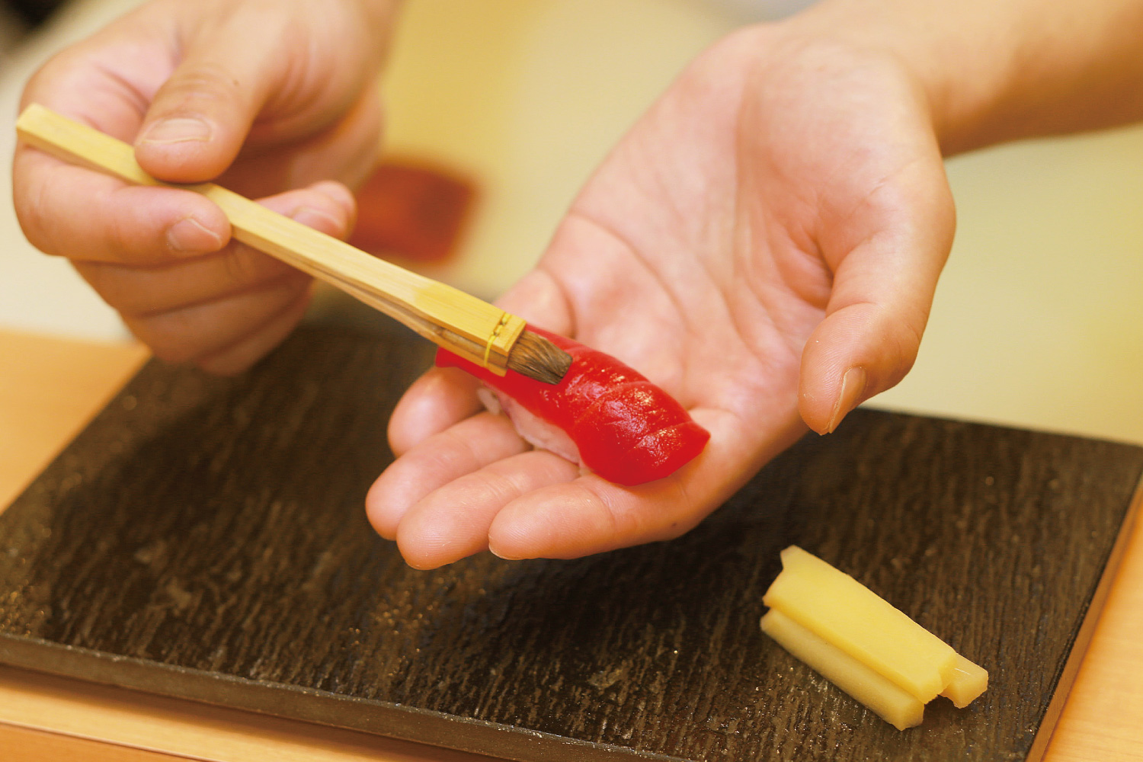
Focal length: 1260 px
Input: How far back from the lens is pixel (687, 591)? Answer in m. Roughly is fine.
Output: The distance between the camera and pixel (687, 591) comes out to 0.33 m.
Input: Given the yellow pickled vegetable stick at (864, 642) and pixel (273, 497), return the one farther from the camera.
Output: Comparing how far the yellow pickled vegetable stick at (864, 642) and pixel (273, 497) are from the camera, the farther is pixel (273, 497).
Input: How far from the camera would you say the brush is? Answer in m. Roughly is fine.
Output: The camera sees the brush at a depth of 0.33 m.
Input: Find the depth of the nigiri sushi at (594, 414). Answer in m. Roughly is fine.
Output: Relative to the camera, the nigiri sushi at (594, 414) sits at a depth of 0.31 m.
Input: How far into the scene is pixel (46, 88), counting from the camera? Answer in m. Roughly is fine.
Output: The distance between the camera and pixel (46, 88) comes out to 0.39 m.
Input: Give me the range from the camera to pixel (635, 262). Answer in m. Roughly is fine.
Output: Seen from the camera, pixel (635, 262) lies at a depth of 0.39 m.
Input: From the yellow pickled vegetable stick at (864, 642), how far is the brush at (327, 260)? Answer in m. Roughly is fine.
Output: The estimated distance from the brush at (327, 260) to the yellow pickled vegetable stick at (864, 642) is 0.17 m.
